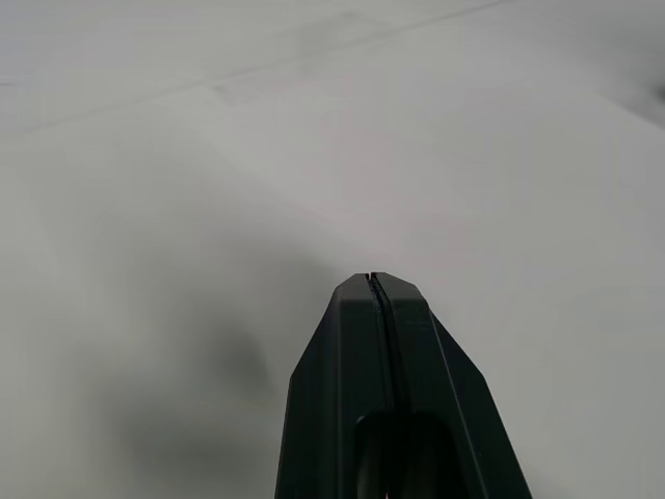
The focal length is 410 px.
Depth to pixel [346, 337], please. Approx. 2.6 inches
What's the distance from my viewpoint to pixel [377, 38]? Approx. 9.0 inches
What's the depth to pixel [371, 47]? Approx. 8.8 inches
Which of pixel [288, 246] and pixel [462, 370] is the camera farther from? Pixel [288, 246]
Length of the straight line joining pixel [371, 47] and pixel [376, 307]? Approx. 7.6 inches
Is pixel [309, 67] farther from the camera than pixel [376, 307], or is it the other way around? Pixel [309, 67]
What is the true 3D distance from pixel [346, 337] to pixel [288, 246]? Approx. 2.7 inches
